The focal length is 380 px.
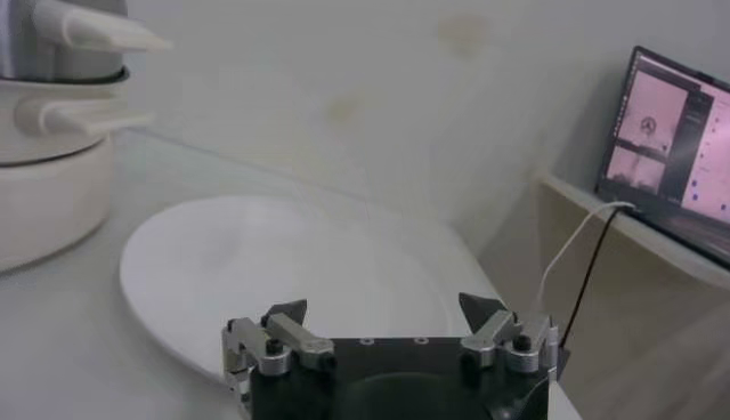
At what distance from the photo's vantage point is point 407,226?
653 millimetres

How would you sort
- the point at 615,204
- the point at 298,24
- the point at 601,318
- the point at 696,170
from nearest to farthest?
1. the point at 615,204
2. the point at 298,24
3. the point at 696,170
4. the point at 601,318

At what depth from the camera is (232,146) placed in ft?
2.145

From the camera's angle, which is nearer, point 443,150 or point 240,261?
point 240,261

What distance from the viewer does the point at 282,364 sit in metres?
0.144

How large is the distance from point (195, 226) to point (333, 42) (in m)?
0.387

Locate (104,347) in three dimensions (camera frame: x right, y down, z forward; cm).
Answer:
(-18.1, 8.9, 25.5)

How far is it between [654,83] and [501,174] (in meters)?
0.290

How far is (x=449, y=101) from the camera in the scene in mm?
663

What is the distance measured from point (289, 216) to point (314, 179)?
198mm

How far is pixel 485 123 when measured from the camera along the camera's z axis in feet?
2.240

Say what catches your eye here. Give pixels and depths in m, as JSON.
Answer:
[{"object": "flat white plate", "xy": [262, 274], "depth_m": 0.387}]

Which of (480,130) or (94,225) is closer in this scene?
(94,225)

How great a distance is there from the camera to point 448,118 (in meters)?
0.673

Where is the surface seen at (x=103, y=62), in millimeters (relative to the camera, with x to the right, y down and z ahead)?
(-203, -119, 286)

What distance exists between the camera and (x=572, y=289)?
0.779 m

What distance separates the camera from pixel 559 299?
0.806 metres

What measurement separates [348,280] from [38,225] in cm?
28.0
